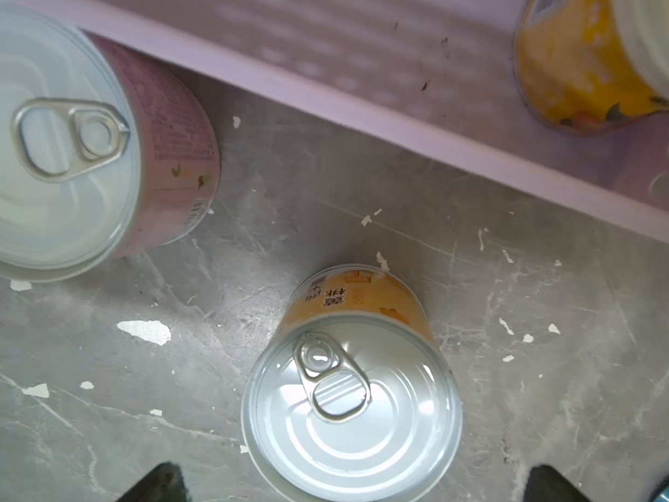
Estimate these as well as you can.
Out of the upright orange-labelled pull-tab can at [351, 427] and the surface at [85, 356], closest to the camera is the upright orange-labelled pull-tab can at [351, 427].
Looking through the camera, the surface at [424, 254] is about 17 cm away.
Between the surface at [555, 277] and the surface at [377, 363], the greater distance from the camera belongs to the surface at [555, 277].
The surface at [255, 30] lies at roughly 16 cm from the camera.
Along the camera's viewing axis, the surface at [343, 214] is 17 cm out.
